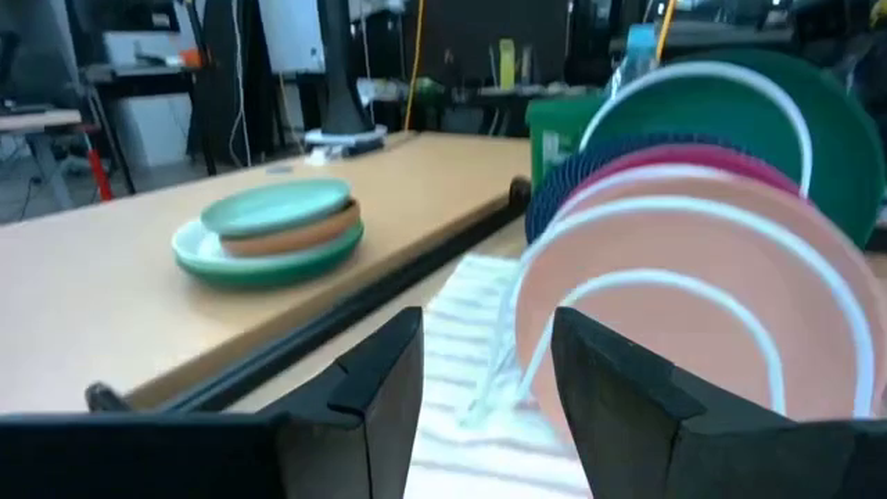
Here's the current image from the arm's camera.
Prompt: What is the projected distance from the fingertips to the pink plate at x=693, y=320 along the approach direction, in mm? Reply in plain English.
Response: Along the tool axis, the pink plate at x=693, y=320 sits beyond the tool tip by 117 millimetres.

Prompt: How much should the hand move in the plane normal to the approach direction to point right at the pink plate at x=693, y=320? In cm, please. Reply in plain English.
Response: The in-plane displacement from the gripper axis to the pink plate at x=693, y=320 amounts to 12.2 centimetres to the right and 6.0 centimetres down.

